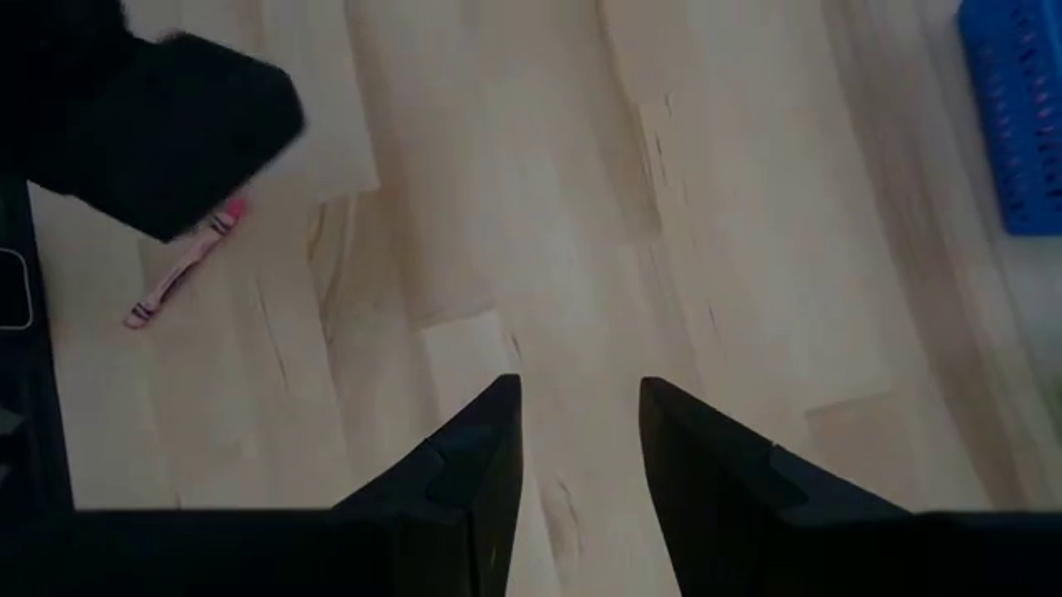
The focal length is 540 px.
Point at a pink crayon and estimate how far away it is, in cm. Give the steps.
Pixel: (216, 232)
Opposite edges: (127, 326), (244, 197)
Size in the image = sqrt((244 - 127)**2 + (326 - 197)**2) = 174 px
Physical size ~ 9.3 cm
Distance = focal length * physical size / size in the image = 540 * 9.3 / 174 = 28.9 cm
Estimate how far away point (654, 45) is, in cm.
29.1
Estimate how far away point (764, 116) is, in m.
0.28
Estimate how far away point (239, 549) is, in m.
0.04
